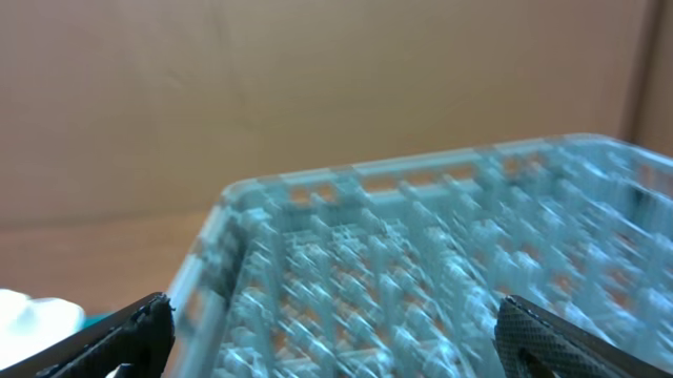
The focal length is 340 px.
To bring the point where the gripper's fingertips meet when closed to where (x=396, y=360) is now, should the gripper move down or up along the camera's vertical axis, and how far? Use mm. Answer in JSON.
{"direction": "down", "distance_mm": 113}

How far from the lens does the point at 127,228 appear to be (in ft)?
2.020

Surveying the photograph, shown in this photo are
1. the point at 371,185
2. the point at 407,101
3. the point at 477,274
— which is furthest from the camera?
the point at 407,101

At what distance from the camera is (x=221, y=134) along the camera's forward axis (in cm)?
59.8

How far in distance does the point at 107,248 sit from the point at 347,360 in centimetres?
46.5

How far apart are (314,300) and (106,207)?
0.512 meters

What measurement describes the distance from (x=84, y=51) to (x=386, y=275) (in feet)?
1.911

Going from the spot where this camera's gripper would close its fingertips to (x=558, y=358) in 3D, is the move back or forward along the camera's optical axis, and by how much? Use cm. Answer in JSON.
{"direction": "back", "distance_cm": 2.5}

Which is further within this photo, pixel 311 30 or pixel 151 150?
pixel 151 150

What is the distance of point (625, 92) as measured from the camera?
575mm

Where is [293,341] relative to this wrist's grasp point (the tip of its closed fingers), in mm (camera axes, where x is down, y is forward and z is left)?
(113, 230, 38)

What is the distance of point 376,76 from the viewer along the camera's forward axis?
562 mm

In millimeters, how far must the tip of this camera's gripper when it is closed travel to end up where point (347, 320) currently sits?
265

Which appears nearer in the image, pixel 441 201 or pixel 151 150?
pixel 441 201

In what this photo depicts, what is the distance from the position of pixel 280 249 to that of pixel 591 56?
1.914ft

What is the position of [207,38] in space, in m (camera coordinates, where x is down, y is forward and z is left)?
(-0.237, 0.537, 0.199)

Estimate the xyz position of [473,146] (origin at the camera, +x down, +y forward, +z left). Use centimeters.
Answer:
(-7.4, 61.0, -25.1)

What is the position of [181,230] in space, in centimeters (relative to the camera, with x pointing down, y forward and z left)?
(7.3, 57.9, 25.9)

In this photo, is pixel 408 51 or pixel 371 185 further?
pixel 408 51

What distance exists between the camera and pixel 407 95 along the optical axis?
0.574 meters

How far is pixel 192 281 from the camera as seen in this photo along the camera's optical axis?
0.277 m

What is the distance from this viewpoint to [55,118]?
0.587 meters

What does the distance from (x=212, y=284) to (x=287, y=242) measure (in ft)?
0.530

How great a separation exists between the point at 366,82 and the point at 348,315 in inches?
14.87

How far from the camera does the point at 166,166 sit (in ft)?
2.038

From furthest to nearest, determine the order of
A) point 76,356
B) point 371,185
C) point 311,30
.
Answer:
point 311,30, point 371,185, point 76,356

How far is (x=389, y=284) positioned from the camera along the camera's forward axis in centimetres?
37.5
